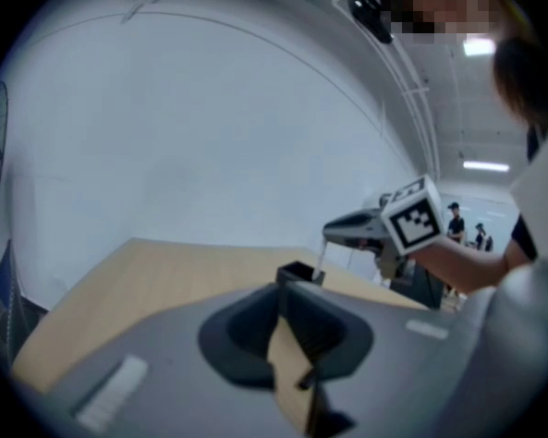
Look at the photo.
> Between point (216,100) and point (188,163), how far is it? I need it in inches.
About 13.2 in.
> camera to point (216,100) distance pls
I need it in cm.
51.5 cm or so.
